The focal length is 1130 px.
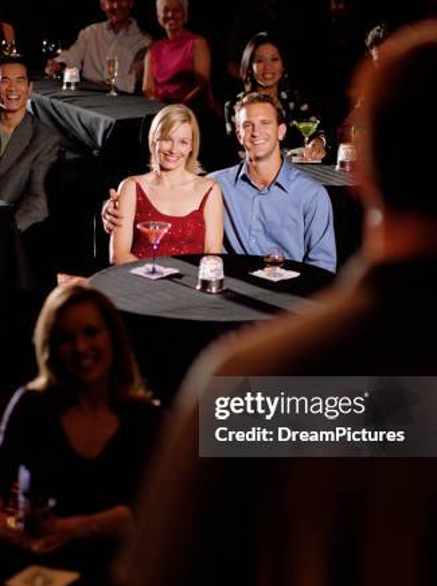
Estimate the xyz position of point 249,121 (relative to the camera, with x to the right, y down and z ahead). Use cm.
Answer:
(12, -69, 450)

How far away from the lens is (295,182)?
4.62m

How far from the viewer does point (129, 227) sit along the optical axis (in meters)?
4.59

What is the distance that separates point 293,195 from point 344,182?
82cm

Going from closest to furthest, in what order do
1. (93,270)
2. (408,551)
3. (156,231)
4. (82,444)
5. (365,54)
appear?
(408,551) < (82,444) < (156,231) < (93,270) < (365,54)

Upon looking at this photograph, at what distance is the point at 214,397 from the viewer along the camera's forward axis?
2.99 ft

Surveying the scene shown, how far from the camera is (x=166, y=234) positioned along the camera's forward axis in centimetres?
457

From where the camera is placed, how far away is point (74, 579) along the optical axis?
219 cm

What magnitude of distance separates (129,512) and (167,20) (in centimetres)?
542

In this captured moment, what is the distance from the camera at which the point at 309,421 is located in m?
0.90

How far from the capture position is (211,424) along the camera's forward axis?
2.92ft

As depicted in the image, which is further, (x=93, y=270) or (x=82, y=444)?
(x=93, y=270)

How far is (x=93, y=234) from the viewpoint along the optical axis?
663 centimetres

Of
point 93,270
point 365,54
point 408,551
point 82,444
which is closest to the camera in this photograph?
point 408,551

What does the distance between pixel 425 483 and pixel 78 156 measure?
20.2 ft

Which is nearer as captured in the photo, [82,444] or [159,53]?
[82,444]

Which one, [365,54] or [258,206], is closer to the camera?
[258,206]

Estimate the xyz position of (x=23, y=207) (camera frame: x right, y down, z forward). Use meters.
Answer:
(-0.92, -0.40, 5.32)

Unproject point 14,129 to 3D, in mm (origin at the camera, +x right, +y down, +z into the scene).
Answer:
(-979, -783, 5396)

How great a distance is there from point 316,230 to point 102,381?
1.98m

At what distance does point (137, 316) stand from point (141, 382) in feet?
2.43

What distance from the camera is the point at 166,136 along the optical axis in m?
4.56

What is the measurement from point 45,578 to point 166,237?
2.52 m
